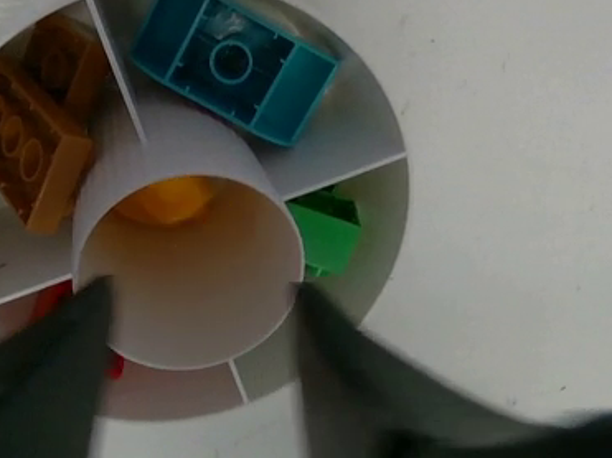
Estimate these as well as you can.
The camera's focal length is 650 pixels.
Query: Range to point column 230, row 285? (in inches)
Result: ~8.1 inches
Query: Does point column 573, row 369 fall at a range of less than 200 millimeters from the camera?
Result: no
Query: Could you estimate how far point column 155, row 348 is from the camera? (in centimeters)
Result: ~17.9 centimeters
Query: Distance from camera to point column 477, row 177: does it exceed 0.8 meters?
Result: no
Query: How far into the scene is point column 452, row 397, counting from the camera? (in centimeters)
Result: ~8.5 centimeters
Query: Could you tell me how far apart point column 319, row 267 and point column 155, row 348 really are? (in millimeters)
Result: ~68 millimeters
